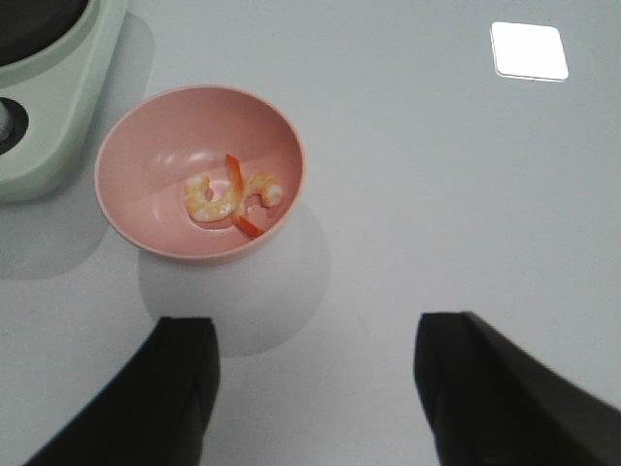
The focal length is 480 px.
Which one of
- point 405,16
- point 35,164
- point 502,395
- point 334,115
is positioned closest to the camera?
point 502,395

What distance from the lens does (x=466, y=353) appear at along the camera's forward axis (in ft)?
0.32

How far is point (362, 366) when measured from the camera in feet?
1.04

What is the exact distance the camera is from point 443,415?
94 millimetres

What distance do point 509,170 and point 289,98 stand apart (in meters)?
0.20

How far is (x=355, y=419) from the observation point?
0.991 feet

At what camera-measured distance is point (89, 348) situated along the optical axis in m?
0.31

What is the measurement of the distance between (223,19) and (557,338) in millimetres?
393

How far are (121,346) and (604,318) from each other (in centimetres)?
33.4

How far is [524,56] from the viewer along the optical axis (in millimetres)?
460

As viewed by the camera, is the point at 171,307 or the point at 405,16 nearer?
the point at 171,307

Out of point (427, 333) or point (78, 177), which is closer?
point (427, 333)

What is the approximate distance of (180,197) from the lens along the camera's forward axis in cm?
35.0

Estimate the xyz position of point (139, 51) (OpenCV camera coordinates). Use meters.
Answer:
(-0.152, -0.153, 0.433)

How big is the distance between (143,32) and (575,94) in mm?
402

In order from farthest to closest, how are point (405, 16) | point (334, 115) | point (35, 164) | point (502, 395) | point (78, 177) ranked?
point (405, 16) > point (334, 115) > point (78, 177) > point (35, 164) > point (502, 395)

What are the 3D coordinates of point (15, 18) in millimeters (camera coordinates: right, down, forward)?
(-214, -148, 351)

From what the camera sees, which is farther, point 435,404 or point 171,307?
point 171,307

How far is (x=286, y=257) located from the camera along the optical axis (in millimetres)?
349

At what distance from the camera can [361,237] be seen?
0.36 m

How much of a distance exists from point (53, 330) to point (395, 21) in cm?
40.0

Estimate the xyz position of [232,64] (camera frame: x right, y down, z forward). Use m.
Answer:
(-0.068, -0.142, 0.434)
